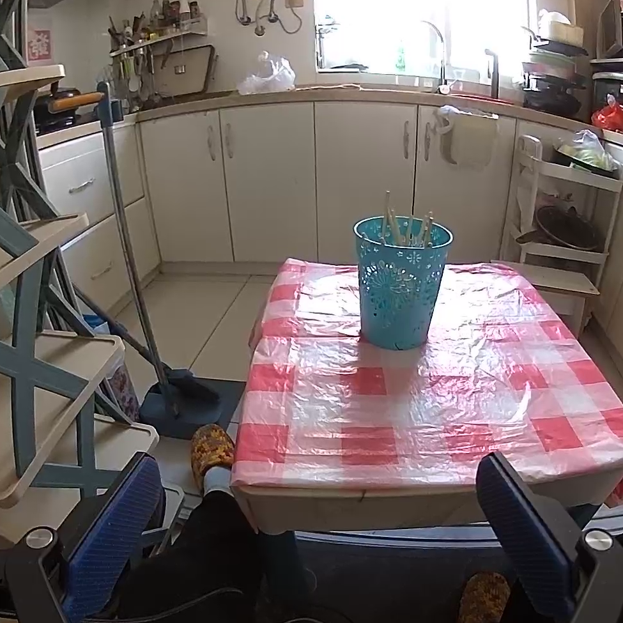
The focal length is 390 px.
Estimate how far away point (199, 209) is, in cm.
154.8
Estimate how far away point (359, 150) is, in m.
1.313
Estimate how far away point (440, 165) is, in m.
1.284
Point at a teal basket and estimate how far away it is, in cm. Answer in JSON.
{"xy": [398, 280], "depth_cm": 47.7}
